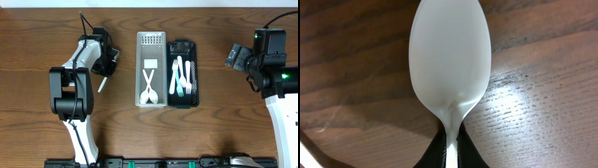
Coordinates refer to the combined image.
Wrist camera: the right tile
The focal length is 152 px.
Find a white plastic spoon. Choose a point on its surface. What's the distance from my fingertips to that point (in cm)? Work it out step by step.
Where the fingertips would meet: pixel (448, 137), depth ≈ 9.5 cm
White plastic spoon: pixel (450, 55), depth ≈ 6.7 cm
Ahead = object depth - fingertip depth = 6.7 - 9.5 = -2.8 cm
Right of the fingertips ≈ 0.1 cm
Down from the fingertips ≈ -4.6 cm
Straight-line distance = √(ahead² + right² + down²) = √((-2.8)² + 0.1² + (-4.6)²) = 5.4 cm
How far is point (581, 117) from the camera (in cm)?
8.9
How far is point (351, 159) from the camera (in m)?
0.108
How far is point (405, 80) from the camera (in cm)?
7.7
